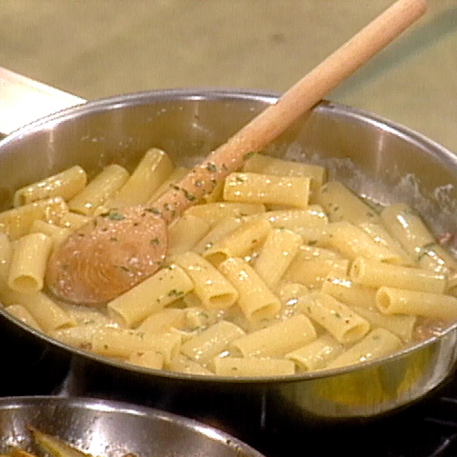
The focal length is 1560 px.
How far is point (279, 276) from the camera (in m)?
0.823
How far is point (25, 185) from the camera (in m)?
0.879
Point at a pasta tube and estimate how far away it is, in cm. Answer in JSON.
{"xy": [396, 276], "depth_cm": 80.9}
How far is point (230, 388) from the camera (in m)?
0.692
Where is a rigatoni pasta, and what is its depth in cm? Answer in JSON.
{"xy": [53, 187], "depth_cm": 87.5}
